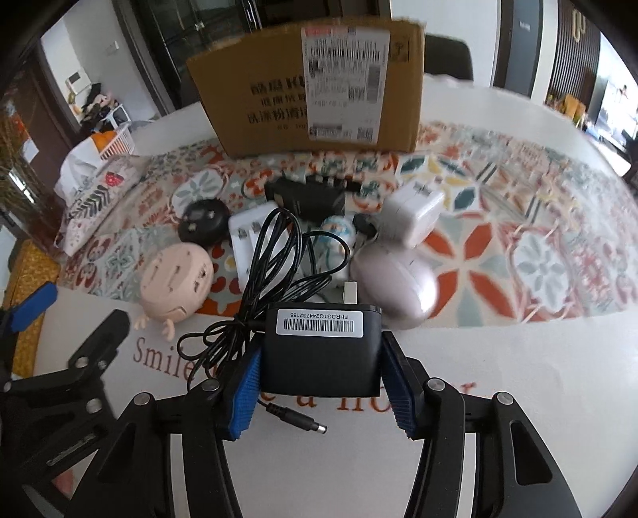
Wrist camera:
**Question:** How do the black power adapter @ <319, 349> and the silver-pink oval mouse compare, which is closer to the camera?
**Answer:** the black power adapter

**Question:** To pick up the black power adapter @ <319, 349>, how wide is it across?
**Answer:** 5.0 cm

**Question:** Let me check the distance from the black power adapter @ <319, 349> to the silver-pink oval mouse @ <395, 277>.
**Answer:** 6.8 cm

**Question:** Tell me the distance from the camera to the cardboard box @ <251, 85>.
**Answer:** 18.5 cm

